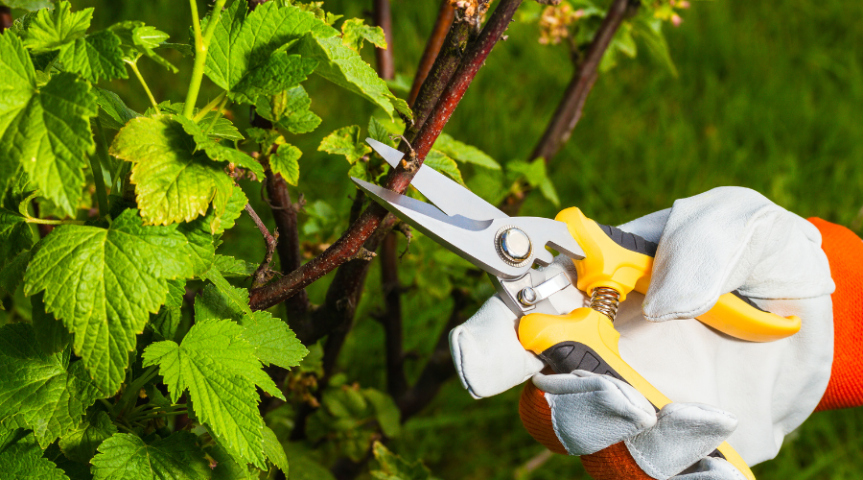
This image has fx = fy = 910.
### Checking: how far is the glove finger near [732, 254] from my camera right now (inches)?
13.9

### How far away from the viewer does the surface at [801, 304] sit (inches)?
15.4

### Which one is more distant from the lens: the surface at [104, 40] or the surface at [820, 288]?
surface at [820, 288]

### How far is the yellow handle near [639, 273] from where the picture was taken (inches)?
14.6

### Straight-line distance, the metal blade near [478, 233] to the glove finger near [732, 254] (inches)?
3.9

### Camera distance of the metal blade near [478, 233] (inches)?
13.8

